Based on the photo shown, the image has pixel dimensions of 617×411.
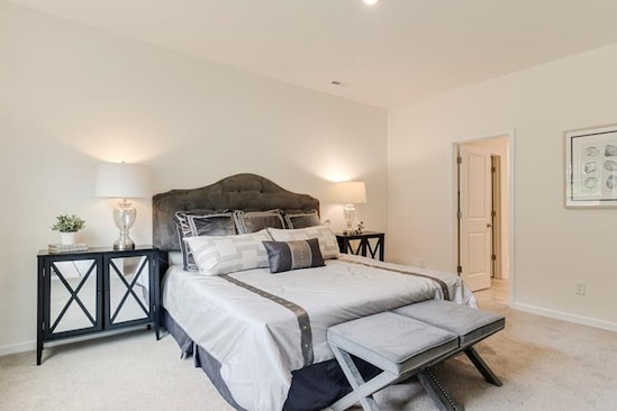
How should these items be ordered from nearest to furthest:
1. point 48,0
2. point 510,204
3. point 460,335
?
1. point 460,335
2. point 48,0
3. point 510,204

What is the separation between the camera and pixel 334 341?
74.2 inches

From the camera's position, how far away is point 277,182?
419 centimetres

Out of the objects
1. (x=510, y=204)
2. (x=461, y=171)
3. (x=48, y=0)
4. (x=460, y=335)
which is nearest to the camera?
(x=460, y=335)

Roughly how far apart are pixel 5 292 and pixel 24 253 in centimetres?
31

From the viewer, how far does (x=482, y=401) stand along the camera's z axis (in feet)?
6.49

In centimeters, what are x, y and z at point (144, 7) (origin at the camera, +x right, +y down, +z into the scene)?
(-122, -147, 278)

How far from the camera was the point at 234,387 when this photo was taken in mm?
1817

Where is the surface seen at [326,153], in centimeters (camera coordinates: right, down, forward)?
(24, -67, 467)

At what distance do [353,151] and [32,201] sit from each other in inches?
138

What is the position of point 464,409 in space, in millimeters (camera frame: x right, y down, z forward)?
(848, 1106, 1904)

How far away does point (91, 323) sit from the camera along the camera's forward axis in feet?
9.13

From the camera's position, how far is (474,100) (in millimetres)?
4258

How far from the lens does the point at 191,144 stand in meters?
3.63

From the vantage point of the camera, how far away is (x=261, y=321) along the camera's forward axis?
1.76m

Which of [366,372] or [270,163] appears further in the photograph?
[270,163]

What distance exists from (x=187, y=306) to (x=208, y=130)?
6.19 ft

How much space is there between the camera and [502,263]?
577 cm

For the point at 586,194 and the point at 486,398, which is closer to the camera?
the point at 486,398

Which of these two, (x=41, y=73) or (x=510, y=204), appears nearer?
(x=41, y=73)

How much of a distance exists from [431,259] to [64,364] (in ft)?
13.1

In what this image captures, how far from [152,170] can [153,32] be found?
1.18 m

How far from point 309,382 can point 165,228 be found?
2.10 metres
